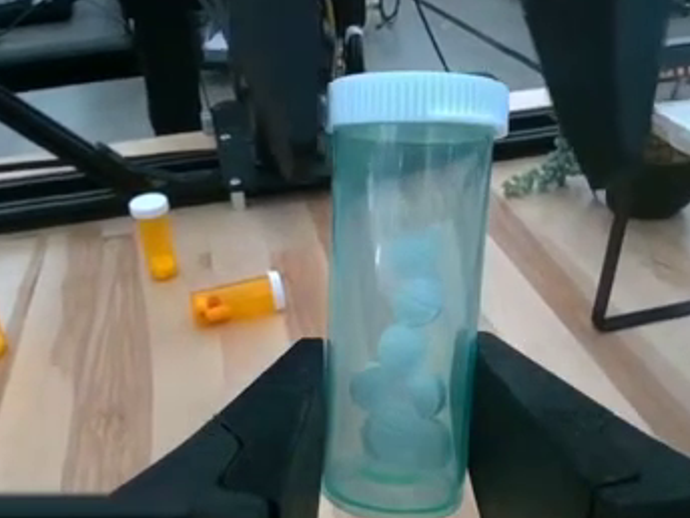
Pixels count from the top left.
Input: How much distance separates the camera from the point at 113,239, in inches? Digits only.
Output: 21.5
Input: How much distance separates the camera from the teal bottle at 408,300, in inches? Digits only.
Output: 3.9
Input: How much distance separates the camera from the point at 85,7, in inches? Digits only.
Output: 40.0
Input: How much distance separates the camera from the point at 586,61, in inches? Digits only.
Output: 4.5
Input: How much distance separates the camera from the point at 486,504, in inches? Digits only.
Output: 3.7
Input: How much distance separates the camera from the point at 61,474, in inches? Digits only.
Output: 13.4
